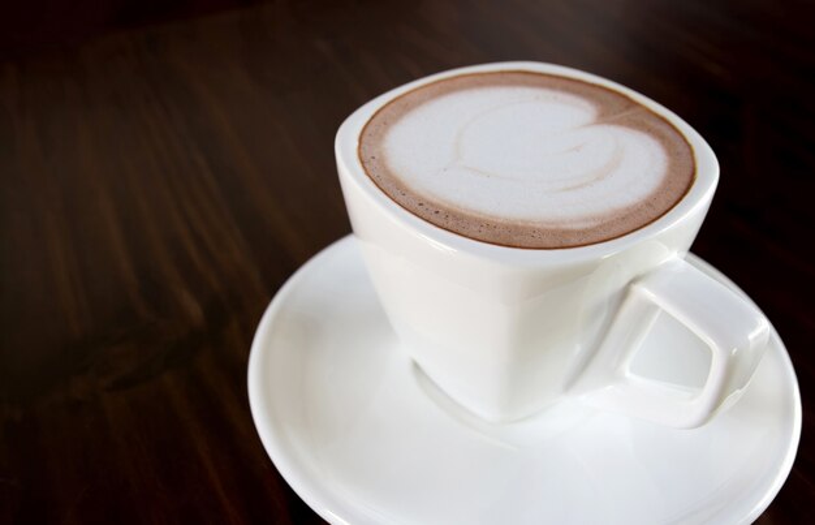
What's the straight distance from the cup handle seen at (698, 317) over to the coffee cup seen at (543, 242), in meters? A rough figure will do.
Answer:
0.04 m
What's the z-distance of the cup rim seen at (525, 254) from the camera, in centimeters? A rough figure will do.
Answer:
28 cm
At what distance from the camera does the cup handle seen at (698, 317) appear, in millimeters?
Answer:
279 mm
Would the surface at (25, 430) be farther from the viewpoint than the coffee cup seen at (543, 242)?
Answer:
Yes
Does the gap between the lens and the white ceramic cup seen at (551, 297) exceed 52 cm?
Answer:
No
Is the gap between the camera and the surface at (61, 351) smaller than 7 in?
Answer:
No
